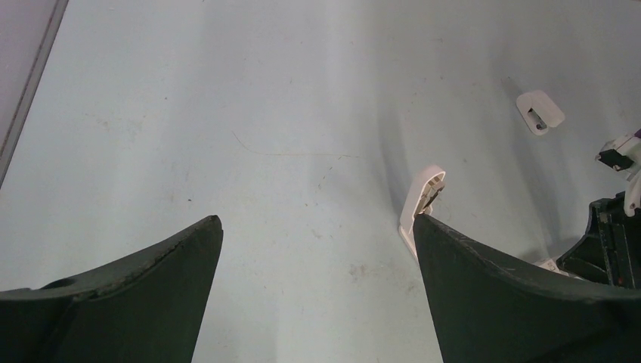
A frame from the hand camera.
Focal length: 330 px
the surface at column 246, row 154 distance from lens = 16in
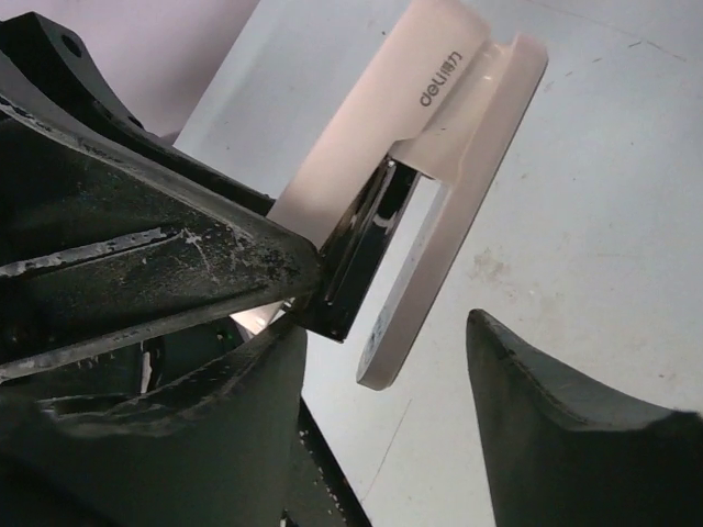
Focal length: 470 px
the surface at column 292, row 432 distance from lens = 5in
